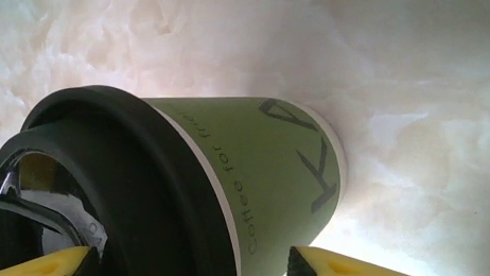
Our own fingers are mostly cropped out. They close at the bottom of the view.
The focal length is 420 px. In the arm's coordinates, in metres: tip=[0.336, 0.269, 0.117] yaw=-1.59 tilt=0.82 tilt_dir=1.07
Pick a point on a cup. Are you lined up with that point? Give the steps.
Cup: pixel (171, 201)
Going straight down, the gripper lands at: (194, 267)
Offset right in the picture ~ -0.002 m
Offset up in the picture ~ 0.016 m
Picture right, in the arm's axes = (cos(yaw), sin(yaw)) = (cos(-1.59), sin(-1.59)) = (-0.019, -1.000)
Picture up, in the arm's axes = (-sin(yaw), cos(yaw)) = (1.000, -0.019)
Move = offset right * picture right + offset up * picture up = -0.002 * (-0.019, -1.000) + 0.016 * (1.000, -0.019) = (0.016, 0.002) m
New position = tip + move = (0.336, 0.269) + (0.016, 0.002) = (0.352, 0.271) m
Length of the move = sqrt(0.016**2 + 0.002**2) = 0.016 m
Lined up (within 0.02 m)? 0.016 < 0.02, so yes
